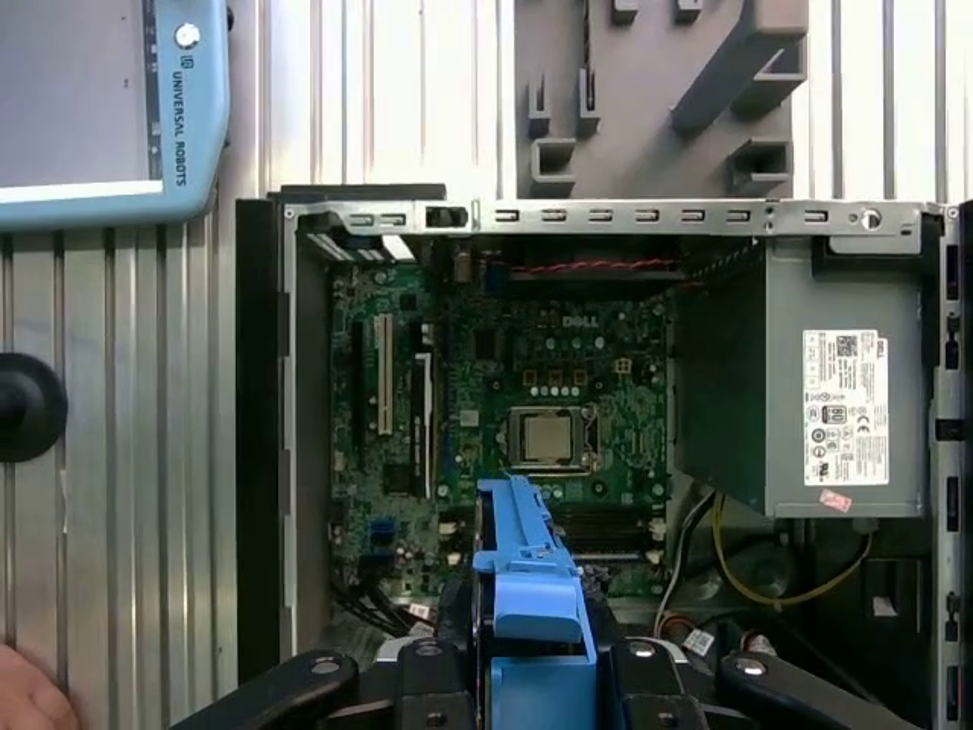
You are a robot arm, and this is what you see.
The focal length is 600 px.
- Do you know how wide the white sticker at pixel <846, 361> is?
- My estimate is 4.2 centimeters.
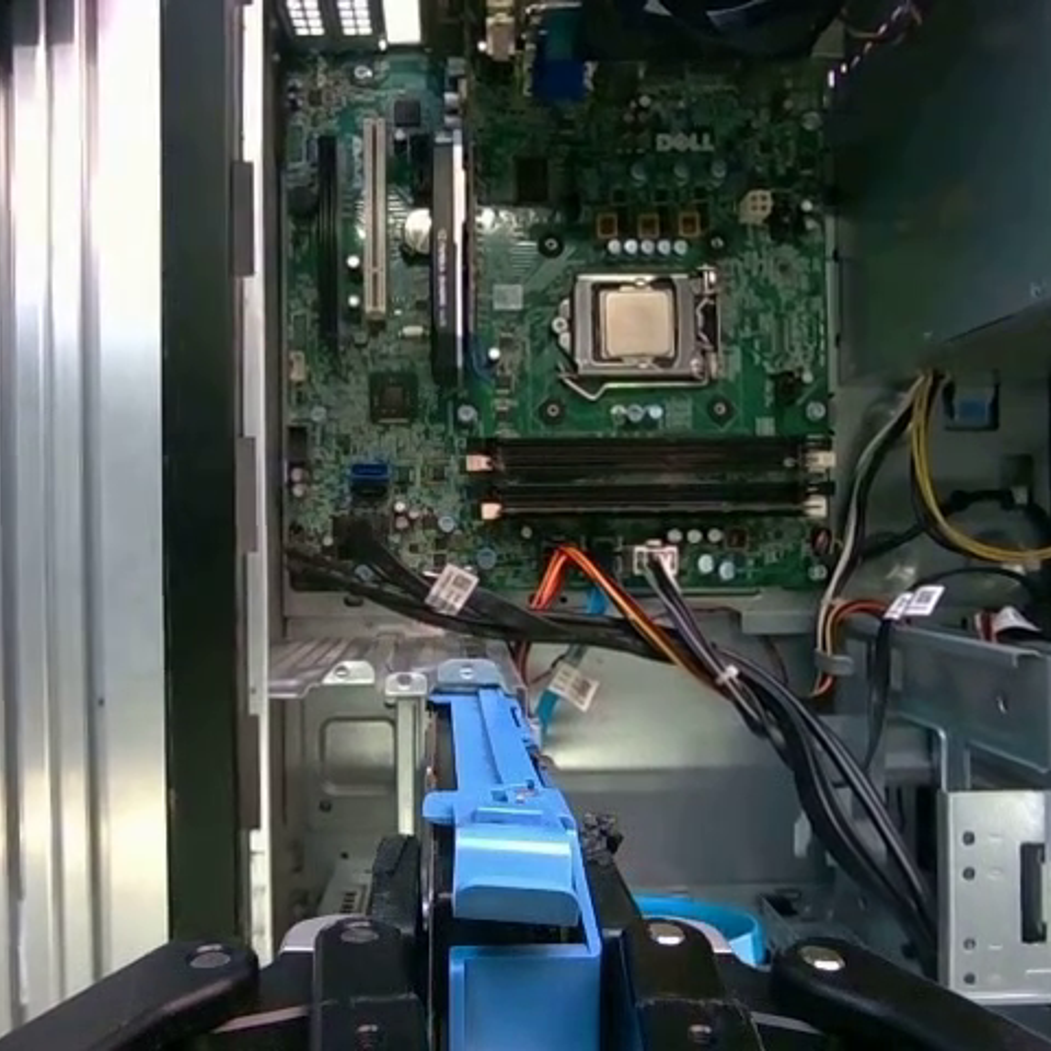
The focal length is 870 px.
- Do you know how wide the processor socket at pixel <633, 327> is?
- My estimate is 5.7 centimeters.
